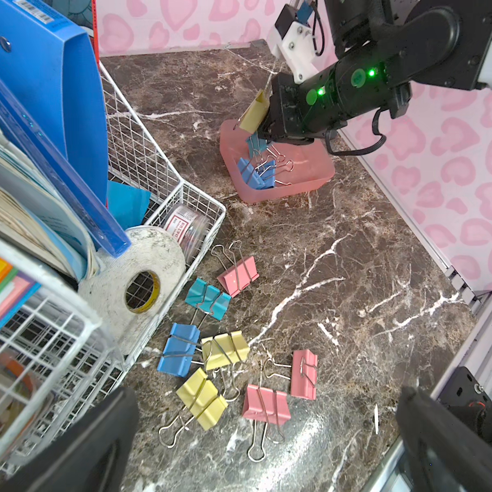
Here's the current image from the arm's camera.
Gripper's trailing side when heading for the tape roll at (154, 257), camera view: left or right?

right

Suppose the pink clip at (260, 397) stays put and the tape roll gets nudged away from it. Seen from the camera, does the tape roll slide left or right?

left

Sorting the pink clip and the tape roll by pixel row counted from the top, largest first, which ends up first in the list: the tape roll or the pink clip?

the pink clip

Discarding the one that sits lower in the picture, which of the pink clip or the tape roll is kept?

the tape roll

